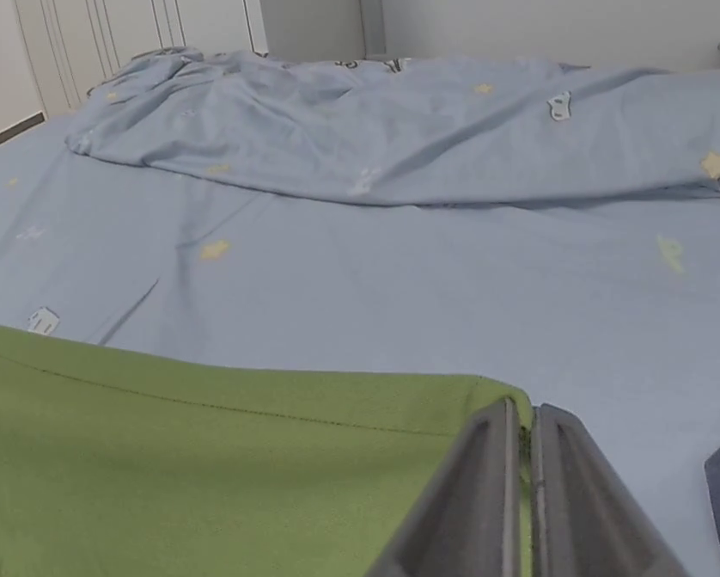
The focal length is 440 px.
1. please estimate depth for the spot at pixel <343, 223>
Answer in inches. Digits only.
18.1
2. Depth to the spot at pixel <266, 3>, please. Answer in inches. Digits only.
40.8
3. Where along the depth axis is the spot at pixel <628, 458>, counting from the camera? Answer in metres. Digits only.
0.218
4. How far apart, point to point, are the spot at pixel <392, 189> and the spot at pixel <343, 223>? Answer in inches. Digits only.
2.5
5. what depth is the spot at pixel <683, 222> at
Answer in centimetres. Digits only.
34.5
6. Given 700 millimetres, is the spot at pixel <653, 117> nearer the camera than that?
Yep.
